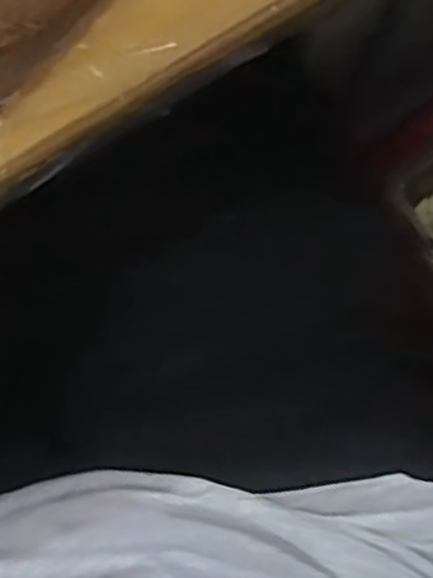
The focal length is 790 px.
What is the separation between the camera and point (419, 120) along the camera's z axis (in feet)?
1.700

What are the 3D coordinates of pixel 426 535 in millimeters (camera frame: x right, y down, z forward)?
(101, 116, 400)

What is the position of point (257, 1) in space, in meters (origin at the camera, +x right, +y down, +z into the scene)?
(0.014, -0.102, 0.272)

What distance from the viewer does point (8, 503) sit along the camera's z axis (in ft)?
1.321

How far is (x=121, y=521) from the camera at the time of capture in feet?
1.250

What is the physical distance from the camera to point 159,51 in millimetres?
268

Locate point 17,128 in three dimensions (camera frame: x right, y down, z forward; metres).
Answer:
(-0.068, -0.055, 0.269)

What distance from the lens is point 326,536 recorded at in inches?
15.04

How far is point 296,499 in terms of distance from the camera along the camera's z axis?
39.6 centimetres

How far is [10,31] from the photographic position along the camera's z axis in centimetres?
26.0

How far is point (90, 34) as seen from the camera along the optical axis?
0.270 m

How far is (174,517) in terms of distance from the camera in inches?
14.92
